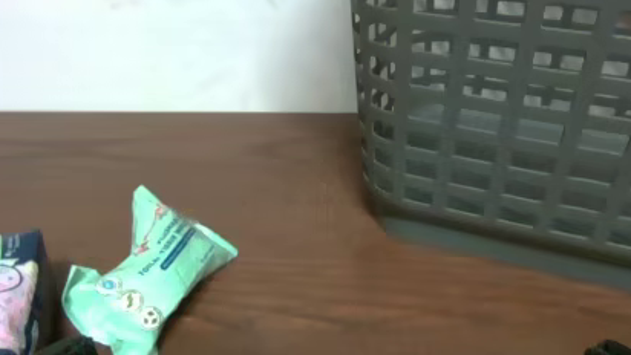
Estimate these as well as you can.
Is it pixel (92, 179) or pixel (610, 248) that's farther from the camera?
I think pixel (92, 179).
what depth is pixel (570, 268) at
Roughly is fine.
14 in or so.
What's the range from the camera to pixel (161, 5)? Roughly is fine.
Pixel (161, 5) sits about 22 in away.
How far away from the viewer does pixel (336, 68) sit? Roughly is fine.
Approximately 24 in.
